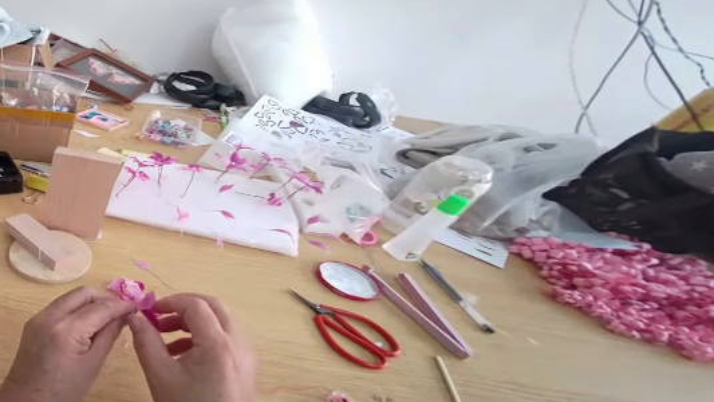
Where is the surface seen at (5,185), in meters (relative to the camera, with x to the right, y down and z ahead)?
(-0.425, -0.013, 0.445)

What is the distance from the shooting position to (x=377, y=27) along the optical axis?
4.222 feet

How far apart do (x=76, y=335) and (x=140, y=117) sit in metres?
0.736

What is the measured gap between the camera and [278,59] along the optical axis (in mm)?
1137

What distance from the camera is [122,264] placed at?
1.486 ft

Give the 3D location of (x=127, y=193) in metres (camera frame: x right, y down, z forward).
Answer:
(-0.290, -0.004, 0.561)

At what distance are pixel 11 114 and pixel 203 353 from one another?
50.1 cm

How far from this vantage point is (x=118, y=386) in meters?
0.338

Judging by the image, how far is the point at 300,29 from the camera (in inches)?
46.43

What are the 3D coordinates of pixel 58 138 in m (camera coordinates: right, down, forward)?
(-0.395, -0.116, 0.524)

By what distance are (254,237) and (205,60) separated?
870 millimetres

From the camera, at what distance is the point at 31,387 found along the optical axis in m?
0.219

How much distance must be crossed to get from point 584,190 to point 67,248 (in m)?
0.995

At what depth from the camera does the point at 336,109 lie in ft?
4.029

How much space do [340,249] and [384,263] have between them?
0.064 meters

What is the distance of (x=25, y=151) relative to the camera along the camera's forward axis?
517 millimetres

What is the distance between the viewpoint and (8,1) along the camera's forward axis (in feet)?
2.873
